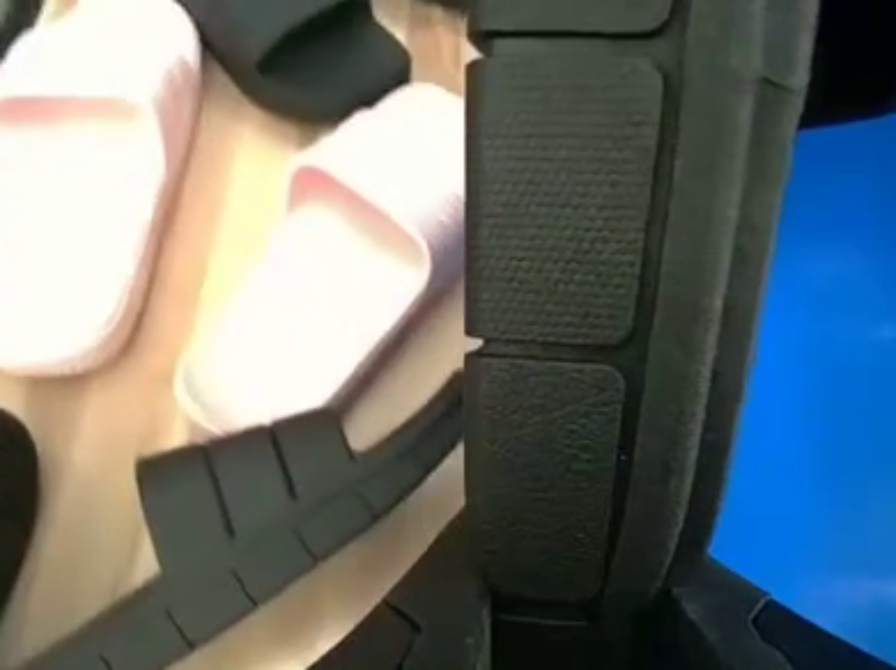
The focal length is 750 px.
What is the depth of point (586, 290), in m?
0.07
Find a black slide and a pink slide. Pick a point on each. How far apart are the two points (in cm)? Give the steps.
Black slide: pixel (309, 56), depth ≈ 46.8 cm
Pink slide: pixel (83, 106), depth ≈ 43.8 cm
Gap in the image plane ≈ 13.3 cm
Depth gap = 46.8 − 43.8 = 3.0 cm
Straight-line distance = √(gap in the image plane² + depth gap²) = √(13.3² + 3.0²) = 13.6 cm
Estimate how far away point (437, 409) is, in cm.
32.7
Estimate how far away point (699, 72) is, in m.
0.06
